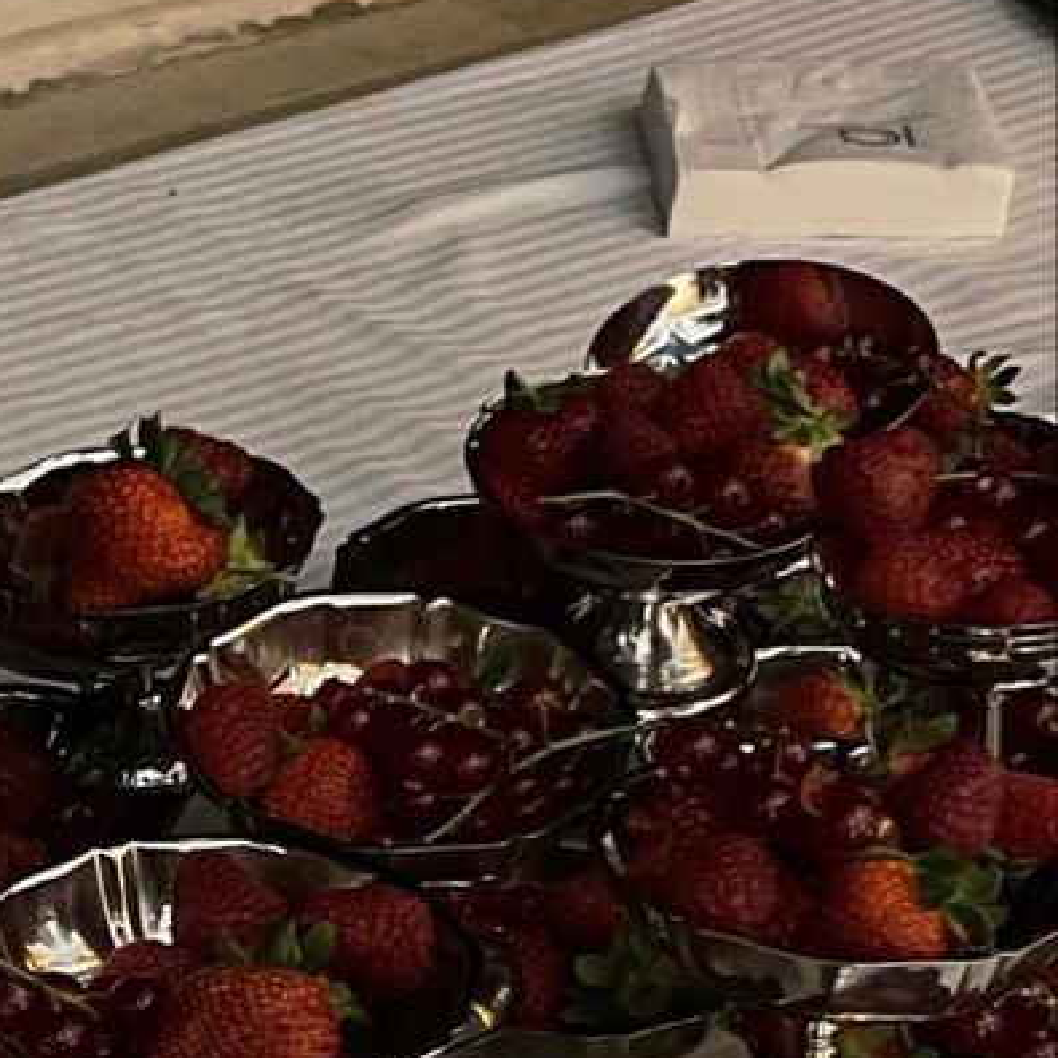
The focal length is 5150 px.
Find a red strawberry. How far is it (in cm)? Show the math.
Position in the image: (245, 1035)
Endpoints: (148, 1043), (338, 1027)
Size in the image = √((338 - 148)² + (1043 - 1027)²) = 191 px
True size ≈ 3.8 cm
Depth = focal length · true size / size in the image = 5150 · 3.8 / 191 = 102.5 cm
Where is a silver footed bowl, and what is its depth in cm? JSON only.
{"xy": [143, 906], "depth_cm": 110.3}
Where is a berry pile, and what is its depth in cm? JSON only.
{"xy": [234, 989], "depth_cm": 103.7}
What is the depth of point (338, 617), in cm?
122.5
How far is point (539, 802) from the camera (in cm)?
116.3
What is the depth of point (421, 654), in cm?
123.1
